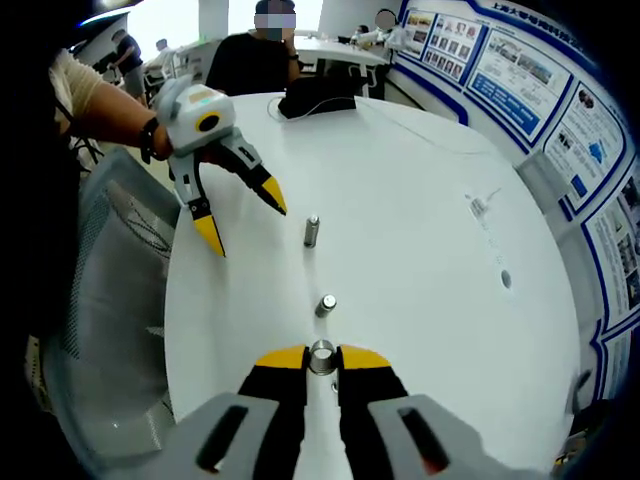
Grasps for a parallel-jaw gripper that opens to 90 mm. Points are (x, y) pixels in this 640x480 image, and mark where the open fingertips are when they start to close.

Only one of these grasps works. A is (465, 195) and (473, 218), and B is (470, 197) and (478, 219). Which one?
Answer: B

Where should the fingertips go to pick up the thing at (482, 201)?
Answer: [[471, 197], [484, 222]]

